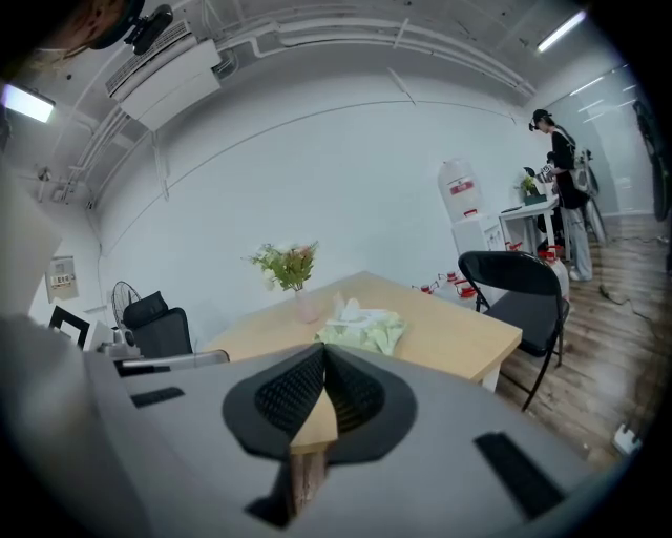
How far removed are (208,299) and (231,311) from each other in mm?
232

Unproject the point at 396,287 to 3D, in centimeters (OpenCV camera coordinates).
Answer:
(24.9, 7.4, 56.1)

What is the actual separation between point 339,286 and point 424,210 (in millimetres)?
905

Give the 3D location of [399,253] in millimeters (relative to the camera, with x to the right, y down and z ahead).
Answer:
(519, -101, 1115)

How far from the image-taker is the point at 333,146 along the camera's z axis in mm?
1044

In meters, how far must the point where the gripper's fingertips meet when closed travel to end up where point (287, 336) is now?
0.444

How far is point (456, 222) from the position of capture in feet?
3.445

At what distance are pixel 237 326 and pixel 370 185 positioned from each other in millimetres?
1300

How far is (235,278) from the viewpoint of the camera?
1092 mm

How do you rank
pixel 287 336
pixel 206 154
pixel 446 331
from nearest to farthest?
pixel 446 331, pixel 287 336, pixel 206 154

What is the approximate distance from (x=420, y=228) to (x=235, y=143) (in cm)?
166.6

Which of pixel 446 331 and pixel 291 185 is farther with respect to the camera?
pixel 291 185

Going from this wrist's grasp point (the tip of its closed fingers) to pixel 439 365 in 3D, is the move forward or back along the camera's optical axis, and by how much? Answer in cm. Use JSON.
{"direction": "forward", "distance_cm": 7.7}

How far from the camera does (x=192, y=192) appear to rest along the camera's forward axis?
1022 mm

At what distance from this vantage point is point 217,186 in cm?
103.1

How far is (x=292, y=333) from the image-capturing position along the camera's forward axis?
50.3 cm

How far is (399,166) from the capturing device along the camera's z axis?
1.067 metres

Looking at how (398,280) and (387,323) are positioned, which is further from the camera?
(398,280)

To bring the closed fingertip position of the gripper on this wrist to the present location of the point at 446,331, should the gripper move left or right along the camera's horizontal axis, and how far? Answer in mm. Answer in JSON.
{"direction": "right", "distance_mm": 224}

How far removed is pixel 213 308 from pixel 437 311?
1447mm

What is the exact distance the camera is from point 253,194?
1.050 meters

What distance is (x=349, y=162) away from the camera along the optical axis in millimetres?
1057

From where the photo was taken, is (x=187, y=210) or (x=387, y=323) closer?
(x=387, y=323)

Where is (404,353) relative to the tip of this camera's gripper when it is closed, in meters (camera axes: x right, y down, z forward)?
(0.138, 0.098, 0.135)

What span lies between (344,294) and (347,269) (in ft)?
1.359

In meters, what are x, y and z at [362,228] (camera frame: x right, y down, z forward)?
(0.236, -0.277, 1.095)

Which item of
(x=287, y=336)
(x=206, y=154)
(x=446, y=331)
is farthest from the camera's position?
(x=206, y=154)
